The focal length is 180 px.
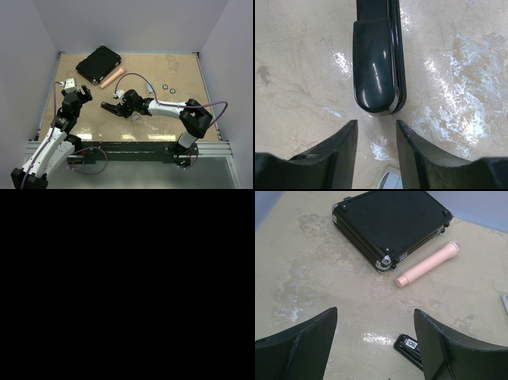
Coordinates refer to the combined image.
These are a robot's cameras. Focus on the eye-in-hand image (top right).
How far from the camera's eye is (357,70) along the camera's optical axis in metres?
0.119

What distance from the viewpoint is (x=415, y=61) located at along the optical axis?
180 millimetres

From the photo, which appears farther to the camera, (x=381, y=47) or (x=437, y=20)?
(x=437, y=20)

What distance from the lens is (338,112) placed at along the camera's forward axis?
0.645 ft

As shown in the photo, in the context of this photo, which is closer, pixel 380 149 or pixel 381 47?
pixel 381 47

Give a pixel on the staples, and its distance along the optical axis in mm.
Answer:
[391,187], 185 mm

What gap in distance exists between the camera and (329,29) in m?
0.189

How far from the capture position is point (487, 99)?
17.4cm

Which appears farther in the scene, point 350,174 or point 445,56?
point 445,56

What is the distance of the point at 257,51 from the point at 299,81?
6.0 centimetres

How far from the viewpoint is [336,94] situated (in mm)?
195

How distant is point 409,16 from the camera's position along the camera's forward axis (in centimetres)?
17.7

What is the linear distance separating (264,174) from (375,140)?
0.539 feet

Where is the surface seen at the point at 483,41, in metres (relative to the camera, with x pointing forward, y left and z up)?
(0.170, -0.095, 0.049)

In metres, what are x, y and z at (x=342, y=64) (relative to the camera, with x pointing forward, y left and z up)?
(0.191, 0.041, 0.031)

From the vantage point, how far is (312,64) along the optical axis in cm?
19.5

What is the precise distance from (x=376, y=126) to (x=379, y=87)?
0.084m

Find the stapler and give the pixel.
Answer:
(374,63)

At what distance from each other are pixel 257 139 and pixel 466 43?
0.258 m
